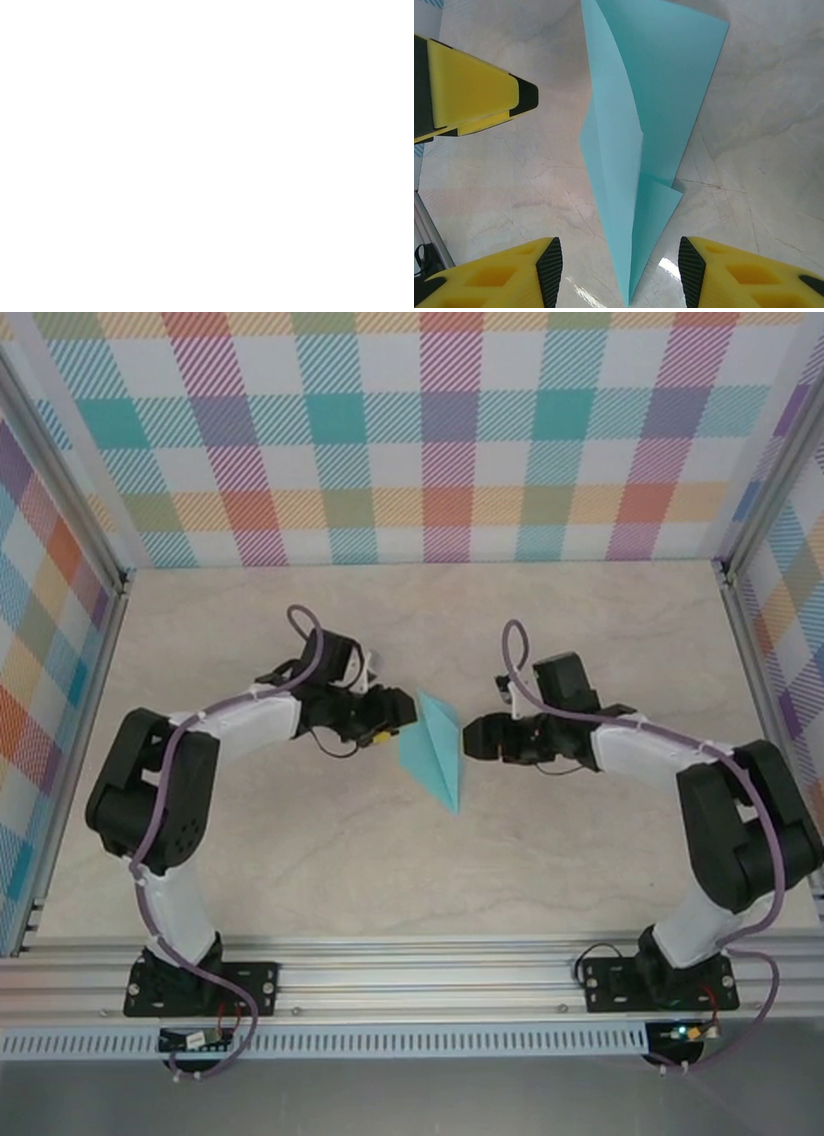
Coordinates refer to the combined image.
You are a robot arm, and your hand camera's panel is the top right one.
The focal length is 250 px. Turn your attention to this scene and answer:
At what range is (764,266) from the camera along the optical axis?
6.7 centimetres

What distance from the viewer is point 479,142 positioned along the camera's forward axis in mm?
358

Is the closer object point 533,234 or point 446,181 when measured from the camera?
point 533,234

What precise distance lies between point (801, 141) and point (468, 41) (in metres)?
0.47

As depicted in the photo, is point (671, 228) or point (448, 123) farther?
point (671, 228)

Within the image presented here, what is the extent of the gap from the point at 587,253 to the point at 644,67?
0.15m

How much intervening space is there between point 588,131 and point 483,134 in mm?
214

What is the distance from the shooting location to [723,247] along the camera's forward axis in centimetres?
7.9

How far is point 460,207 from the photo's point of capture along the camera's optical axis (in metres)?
0.40

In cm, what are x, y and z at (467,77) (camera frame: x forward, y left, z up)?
(11.2, 6.7, 3.5)

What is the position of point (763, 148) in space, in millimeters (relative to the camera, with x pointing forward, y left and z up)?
(125, -74, 3)

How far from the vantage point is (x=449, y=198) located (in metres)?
0.44

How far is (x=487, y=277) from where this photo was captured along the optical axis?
70mm

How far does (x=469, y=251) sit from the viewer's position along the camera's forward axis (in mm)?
366

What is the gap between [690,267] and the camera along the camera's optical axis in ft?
0.26

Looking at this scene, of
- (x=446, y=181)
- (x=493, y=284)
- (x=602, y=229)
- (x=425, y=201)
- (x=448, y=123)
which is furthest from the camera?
(x=425, y=201)

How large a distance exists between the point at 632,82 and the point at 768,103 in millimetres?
89
